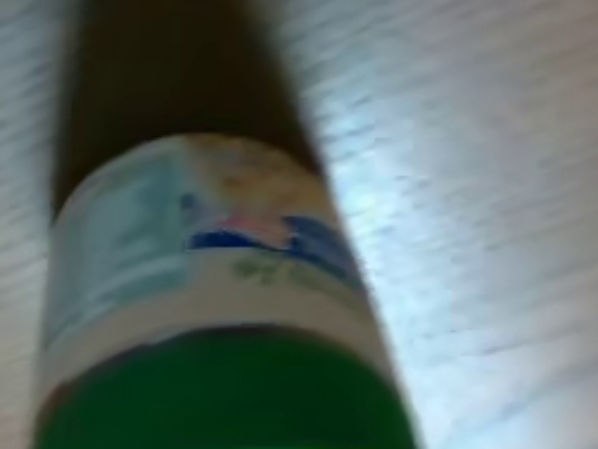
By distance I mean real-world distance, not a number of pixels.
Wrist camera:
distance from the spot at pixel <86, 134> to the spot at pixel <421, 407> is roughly 12.9 cm
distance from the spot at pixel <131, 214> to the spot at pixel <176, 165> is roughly 1.5 cm
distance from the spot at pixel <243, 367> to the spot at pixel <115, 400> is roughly 1.9 cm
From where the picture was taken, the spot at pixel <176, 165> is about 14.7 cm away.
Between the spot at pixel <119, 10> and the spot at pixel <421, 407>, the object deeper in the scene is the spot at pixel <421, 407>.
